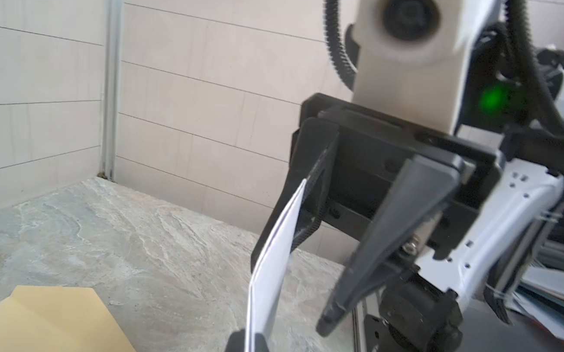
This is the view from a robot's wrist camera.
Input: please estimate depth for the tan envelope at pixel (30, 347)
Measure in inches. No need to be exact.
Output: 12
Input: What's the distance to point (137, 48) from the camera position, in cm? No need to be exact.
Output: 72
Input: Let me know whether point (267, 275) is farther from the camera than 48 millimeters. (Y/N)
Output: Y.
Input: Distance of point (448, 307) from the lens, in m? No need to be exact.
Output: 0.37
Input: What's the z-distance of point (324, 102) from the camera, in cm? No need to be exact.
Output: 18
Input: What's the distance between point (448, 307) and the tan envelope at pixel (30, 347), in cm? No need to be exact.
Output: 51
